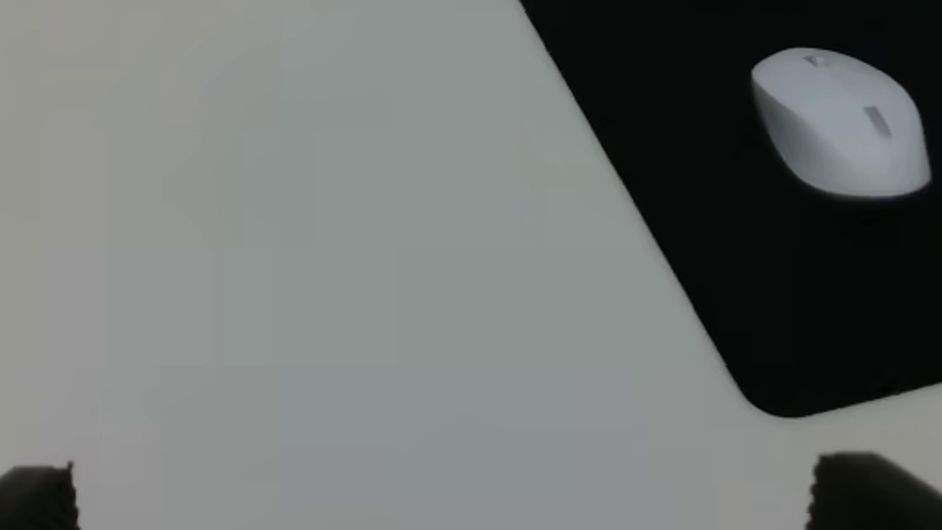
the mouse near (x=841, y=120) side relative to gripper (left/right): Right.
